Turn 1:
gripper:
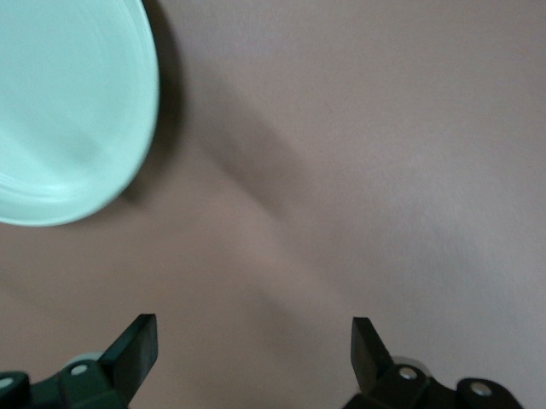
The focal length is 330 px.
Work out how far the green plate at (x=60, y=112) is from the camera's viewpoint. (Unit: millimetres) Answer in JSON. {"result_mm": 220}
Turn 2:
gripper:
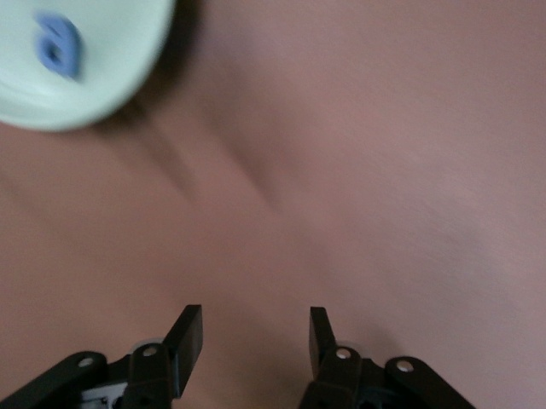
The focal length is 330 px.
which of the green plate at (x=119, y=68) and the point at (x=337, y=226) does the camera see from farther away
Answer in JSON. {"result": "point at (x=337, y=226)"}
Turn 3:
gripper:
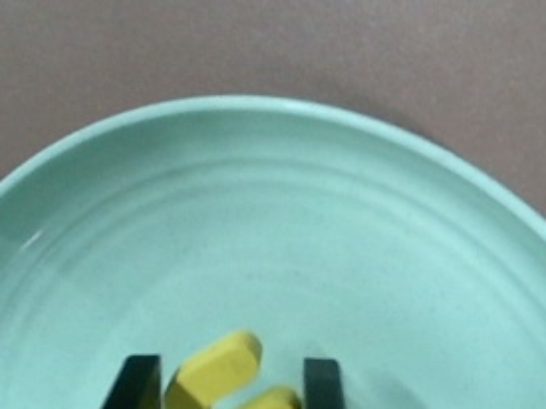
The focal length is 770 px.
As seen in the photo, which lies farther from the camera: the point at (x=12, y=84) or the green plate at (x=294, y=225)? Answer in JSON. {"result": "point at (x=12, y=84)"}
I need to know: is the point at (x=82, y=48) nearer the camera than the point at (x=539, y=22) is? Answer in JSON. {"result": false}
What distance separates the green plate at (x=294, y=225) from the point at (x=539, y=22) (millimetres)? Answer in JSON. {"result_mm": 76}
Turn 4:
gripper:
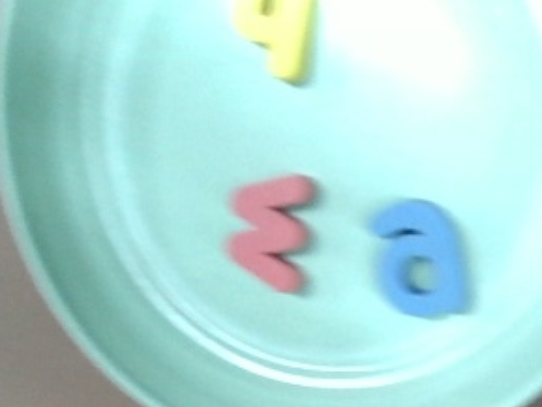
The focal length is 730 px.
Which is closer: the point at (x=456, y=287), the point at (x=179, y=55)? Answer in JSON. {"result": "point at (x=456, y=287)"}
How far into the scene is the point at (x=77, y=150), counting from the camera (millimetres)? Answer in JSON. {"result_mm": 250}
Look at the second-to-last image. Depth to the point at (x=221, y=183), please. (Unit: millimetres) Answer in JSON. {"result_mm": 196}
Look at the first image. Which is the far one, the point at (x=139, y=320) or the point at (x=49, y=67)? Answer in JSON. {"result": "point at (x=49, y=67)"}
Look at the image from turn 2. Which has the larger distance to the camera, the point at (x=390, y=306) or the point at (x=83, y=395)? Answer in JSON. {"result": "point at (x=390, y=306)"}
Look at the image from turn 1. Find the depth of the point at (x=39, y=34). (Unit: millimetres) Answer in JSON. {"result_mm": 206}
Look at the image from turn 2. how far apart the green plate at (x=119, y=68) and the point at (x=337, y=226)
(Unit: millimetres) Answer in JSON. {"result_mm": 173}
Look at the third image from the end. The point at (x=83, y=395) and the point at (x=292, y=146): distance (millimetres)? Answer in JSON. {"result_mm": 170}
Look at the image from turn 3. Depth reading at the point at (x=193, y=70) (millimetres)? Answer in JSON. {"result_mm": 206}
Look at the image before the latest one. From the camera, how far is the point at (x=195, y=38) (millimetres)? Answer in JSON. {"result_mm": 205}
